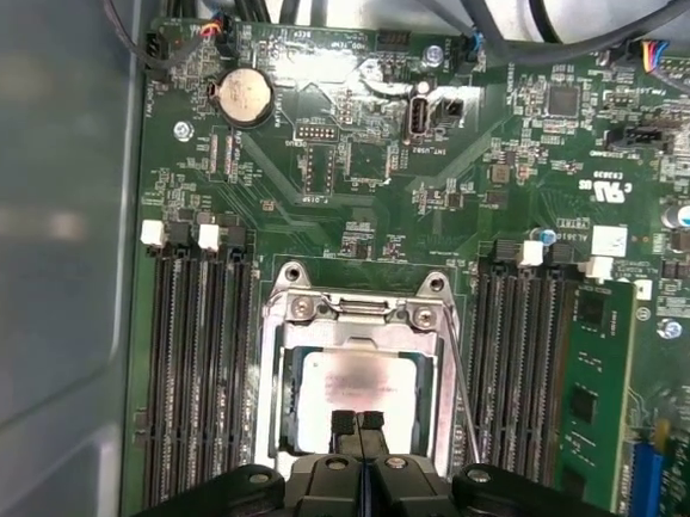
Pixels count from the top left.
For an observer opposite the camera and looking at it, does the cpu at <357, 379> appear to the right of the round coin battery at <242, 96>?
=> No
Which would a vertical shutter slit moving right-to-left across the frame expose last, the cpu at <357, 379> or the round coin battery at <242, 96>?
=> The round coin battery
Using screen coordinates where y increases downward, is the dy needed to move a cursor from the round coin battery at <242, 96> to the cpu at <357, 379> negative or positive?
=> Positive
